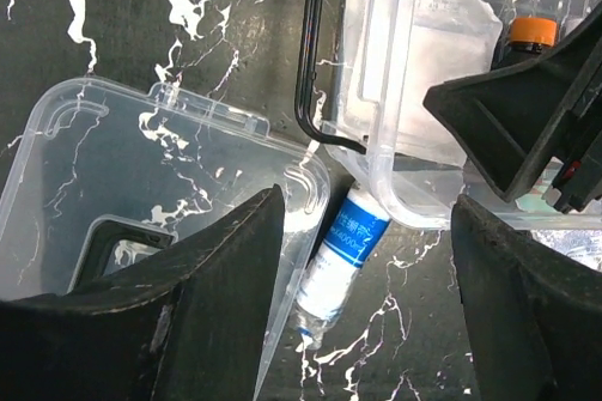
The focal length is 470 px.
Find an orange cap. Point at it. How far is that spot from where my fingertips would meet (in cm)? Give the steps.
Where the fingertips would meet: pixel (365, 203), depth ≈ 14.9 cm
Orange cap: pixel (529, 29), depth ≈ 30.3 cm
Forward = object depth - fingertip depth = 30.3 - 14.9 = 15.4 cm
Right of the fingertips ≈ 10.5 cm
Down from the fingertips ≈ -9.3 cm
Total distance = sqrt(forward^2 + right^2 + down^2) = sqrt(15.4^2 + 10.5^2 + (-9.3)^2) = 20.8 cm
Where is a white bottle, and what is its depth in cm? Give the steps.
Position in the image: (362, 220)
Edge pixels: (315, 256), (355, 278)
Size in the image = sqrt((355 - 315)^2 + (278 - 256)^2) = 46 px
Actual size ≈ 2.9 cm
Depth = focal length * actual size / size in the image = 470 * 2.9 / 46 = 29.6 cm
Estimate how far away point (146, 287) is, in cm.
7.4
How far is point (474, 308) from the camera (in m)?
0.12
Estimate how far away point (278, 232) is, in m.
0.14
